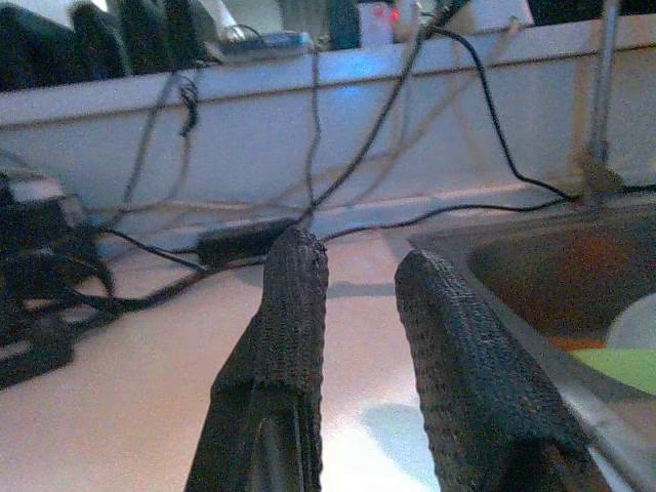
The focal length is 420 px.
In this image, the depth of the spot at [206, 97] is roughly 0.53 m.
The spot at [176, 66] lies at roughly 0.53 m from the camera.
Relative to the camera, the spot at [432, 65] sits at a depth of 0.52 m.
